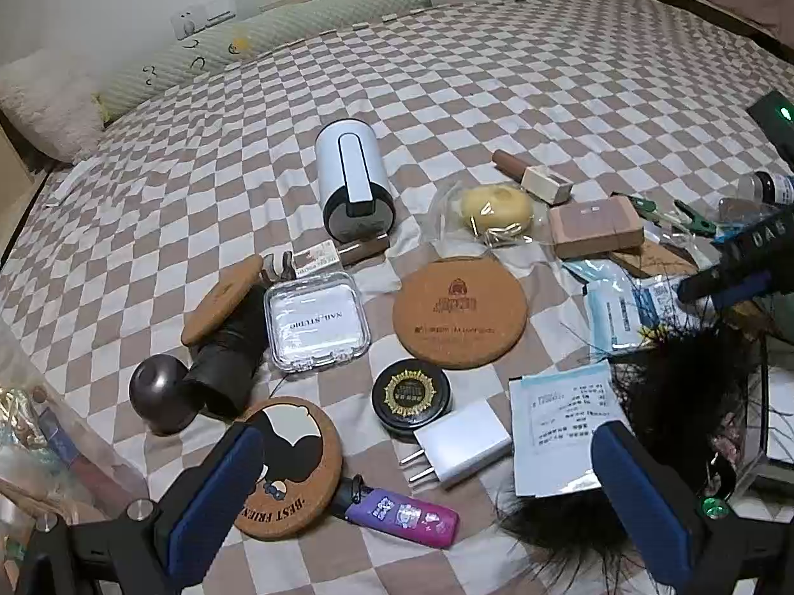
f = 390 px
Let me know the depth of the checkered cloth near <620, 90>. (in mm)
Maybe 482 millimetres.
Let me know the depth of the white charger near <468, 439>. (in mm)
Maybe 207 millimetres.
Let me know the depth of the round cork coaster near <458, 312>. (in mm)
Maybe 277 millimetres.
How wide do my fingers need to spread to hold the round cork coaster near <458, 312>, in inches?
Around 3.8 inches, I'd say.
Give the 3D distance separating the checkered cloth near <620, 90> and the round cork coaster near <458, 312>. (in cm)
~49.1 centimetres
